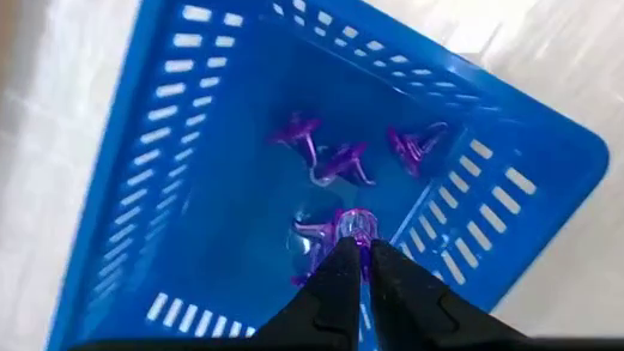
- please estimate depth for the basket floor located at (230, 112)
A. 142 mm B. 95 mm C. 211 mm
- A.
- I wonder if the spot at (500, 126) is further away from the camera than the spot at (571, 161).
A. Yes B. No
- A.
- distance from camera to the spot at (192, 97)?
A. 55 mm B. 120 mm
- B.
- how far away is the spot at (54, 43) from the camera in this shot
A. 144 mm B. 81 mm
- A.
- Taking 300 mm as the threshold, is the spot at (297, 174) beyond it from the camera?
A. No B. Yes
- A.
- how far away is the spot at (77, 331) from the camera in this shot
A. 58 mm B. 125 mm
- B.
